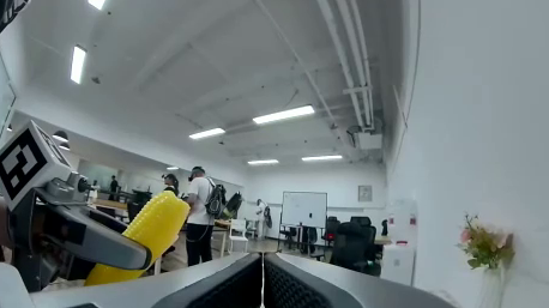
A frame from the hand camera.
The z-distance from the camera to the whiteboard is 4.56 metres.
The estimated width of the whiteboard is 1.12 metres.
